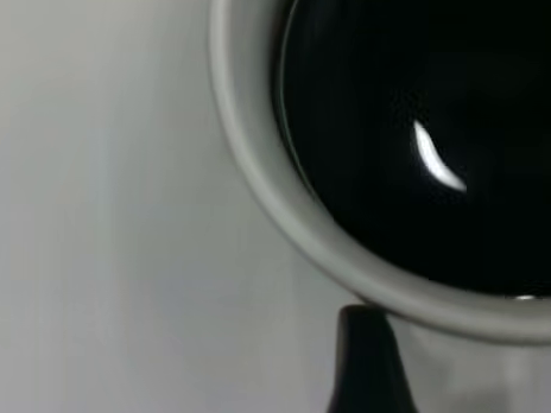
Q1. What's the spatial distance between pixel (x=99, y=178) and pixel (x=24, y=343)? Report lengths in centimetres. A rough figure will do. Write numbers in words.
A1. Six centimetres

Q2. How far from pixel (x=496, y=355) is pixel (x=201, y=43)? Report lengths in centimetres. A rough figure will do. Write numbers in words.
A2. Twelve centimetres

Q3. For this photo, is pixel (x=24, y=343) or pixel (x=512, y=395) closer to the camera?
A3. Pixel (x=512, y=395)

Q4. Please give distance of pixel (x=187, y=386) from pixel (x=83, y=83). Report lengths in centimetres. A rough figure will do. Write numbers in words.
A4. Ten centimetres

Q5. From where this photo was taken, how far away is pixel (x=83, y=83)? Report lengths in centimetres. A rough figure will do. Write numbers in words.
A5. Twenty-two centimetres

